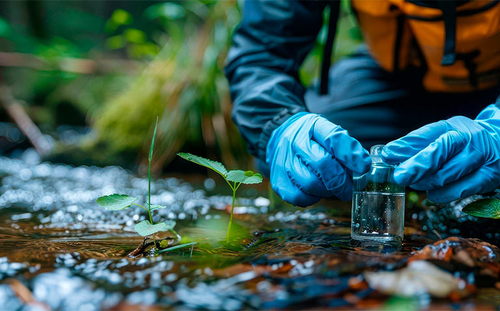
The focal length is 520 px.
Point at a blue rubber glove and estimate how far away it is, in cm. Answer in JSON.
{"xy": [314, 160], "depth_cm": 67.7}
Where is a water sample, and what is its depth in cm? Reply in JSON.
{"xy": [378, 205], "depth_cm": 62.8}
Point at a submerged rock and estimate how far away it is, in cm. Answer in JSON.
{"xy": [416, 281], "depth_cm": 46.6}
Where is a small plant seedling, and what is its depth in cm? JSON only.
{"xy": [129, 201], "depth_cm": 60.8}
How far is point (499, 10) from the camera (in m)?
0.840
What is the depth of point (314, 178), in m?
0.687
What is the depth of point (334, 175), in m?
0.676
